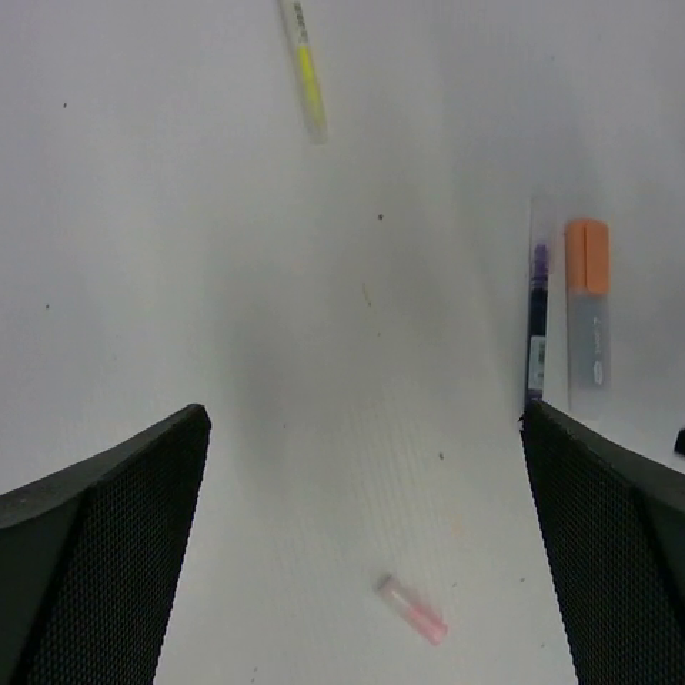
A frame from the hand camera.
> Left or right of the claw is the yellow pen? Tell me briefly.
The yellow pen? left.
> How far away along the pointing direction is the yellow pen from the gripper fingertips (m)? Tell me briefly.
0.241 meters along the approach axis.
